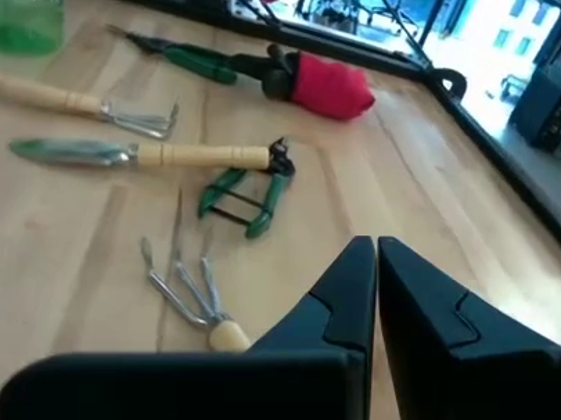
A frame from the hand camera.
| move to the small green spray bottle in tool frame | Left: 299 mm, up: 65 mm, forward: 312 mm |
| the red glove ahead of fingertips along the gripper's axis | 407 mm |
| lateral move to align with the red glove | Left: 21 mm |
